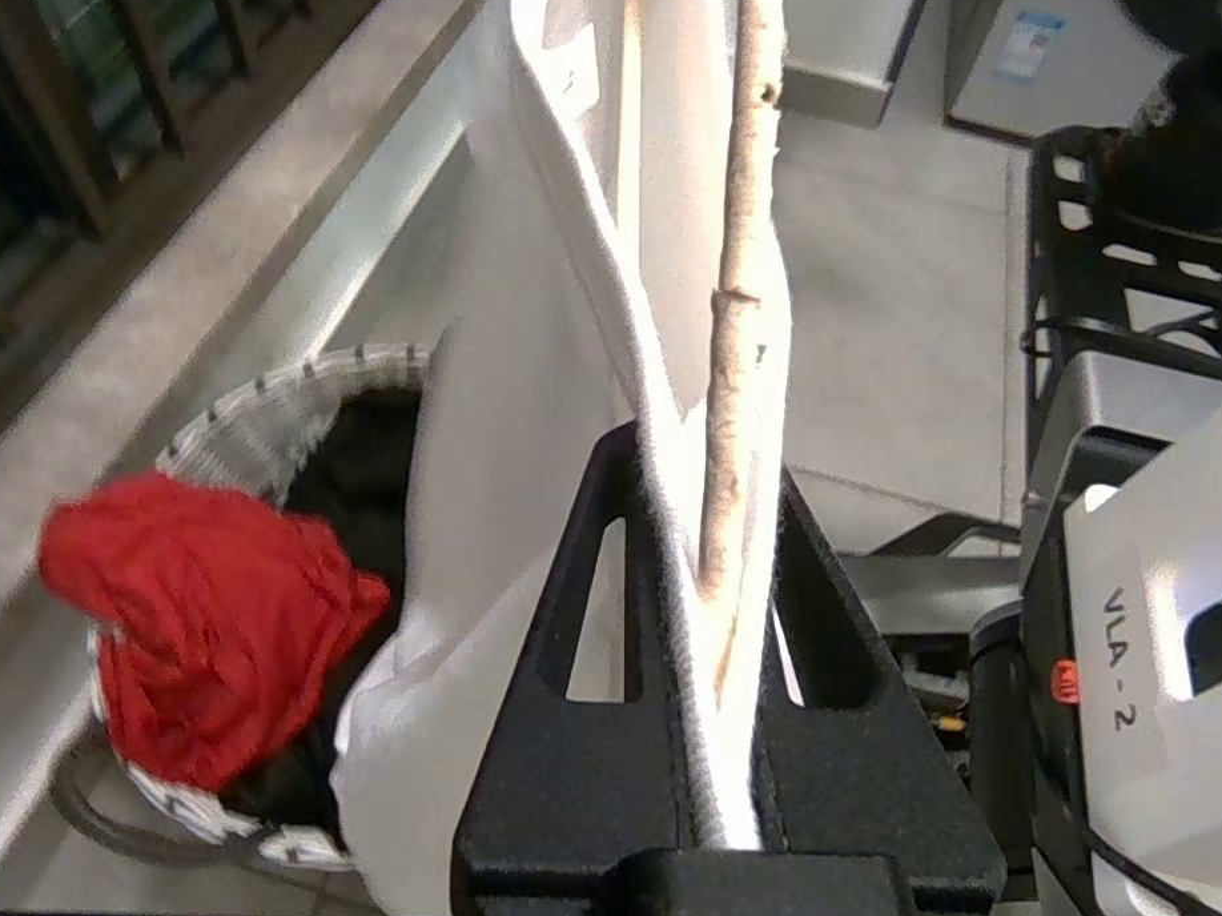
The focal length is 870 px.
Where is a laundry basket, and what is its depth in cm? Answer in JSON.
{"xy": [238, 449], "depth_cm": 68.2}
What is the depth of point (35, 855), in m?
0.734
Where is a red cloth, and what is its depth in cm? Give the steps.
Location: (233, 595)
Edge pixels: (48, 519), (319, 704)
Apparent size = √((319 - 48)² + (704 - 519)²) = 328 px
True size ≈ 20.4 cm
Distance from the camera = focal length × true size / apparent size = 870 × 20.4 / 328 = 54.1 cm
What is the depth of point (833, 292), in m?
1.247
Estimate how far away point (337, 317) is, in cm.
103.1
